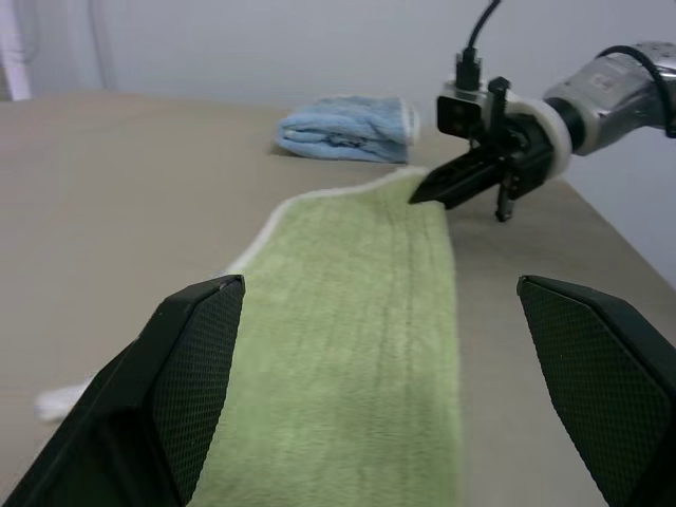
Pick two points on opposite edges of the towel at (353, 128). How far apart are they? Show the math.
True span ~ 15.8 cm
Edges: (278, 126), (419, 130)
Span in pixels = sqrt((419 - 278)**2 + (130 - 126)**2) = 141 px
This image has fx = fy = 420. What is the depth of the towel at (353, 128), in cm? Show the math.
Distance from the camera = focal length * true span / span in pixels = 420 * 15.8 / 141 = 47.1 cm
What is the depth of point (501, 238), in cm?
31.1
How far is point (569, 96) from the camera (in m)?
0.303
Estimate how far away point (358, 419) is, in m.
0.162
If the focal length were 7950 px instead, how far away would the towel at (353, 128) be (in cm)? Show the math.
Distance from the camera = focal length * true span / span in pixels = 7950 * 15.8 / 141 = 890.9 cm
